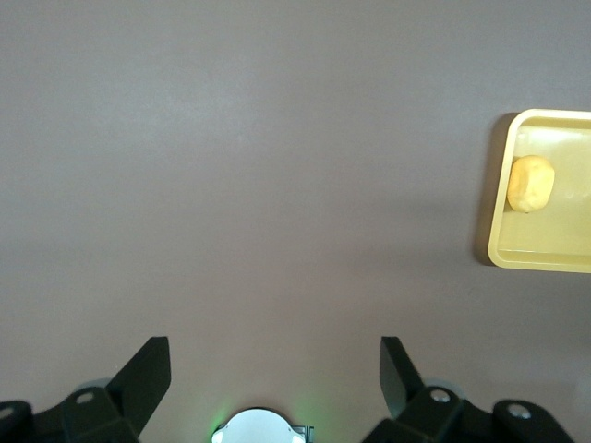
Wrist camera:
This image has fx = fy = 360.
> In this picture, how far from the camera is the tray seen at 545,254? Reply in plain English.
The tray seen at 545,254 is at a depth of 629mm.
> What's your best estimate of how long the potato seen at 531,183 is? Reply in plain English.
The estimated length of the potato seen at 531,183 is 93mm.
